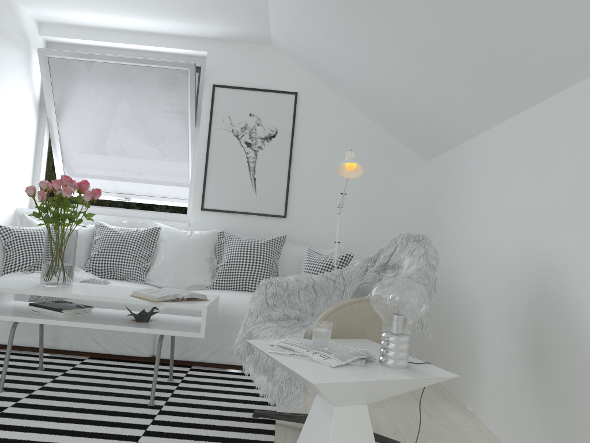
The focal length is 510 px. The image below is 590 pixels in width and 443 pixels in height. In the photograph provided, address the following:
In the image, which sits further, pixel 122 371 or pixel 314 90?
pixel 314 90

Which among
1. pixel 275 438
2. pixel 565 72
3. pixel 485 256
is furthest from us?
pixel 485 256

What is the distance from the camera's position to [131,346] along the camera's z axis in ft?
10.5

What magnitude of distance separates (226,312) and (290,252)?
0.81m

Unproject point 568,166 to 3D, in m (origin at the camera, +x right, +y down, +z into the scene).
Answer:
(1.12, -0.22, 2.09)

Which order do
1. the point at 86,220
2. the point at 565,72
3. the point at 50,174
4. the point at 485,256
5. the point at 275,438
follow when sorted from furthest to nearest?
the point at 50,174 > the point at 86,220 > the point at 485,256 > the point at 275,438 > the point at 565,72

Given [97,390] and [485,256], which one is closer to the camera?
[97,390]

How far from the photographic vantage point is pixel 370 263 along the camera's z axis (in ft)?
8.68

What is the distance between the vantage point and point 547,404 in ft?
6.86

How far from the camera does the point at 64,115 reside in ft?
14.7

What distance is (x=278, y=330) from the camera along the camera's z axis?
2.25m

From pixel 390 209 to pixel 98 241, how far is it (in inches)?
92.6

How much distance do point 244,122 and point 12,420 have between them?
2.83m

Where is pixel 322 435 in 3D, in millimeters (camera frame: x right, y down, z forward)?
(86, 675, 1612)

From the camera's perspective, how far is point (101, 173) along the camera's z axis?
4.74 m

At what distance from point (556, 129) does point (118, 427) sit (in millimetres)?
2301

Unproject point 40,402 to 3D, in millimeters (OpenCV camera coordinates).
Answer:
(-1208, 858, 2420)

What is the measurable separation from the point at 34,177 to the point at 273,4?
8.39 ft

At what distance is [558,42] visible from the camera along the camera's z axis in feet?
6.40

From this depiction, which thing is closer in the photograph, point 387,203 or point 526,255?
point 526,255

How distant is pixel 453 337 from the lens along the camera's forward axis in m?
3.30

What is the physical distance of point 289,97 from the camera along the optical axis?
4.34 meters

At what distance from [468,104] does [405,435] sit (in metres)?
1.80
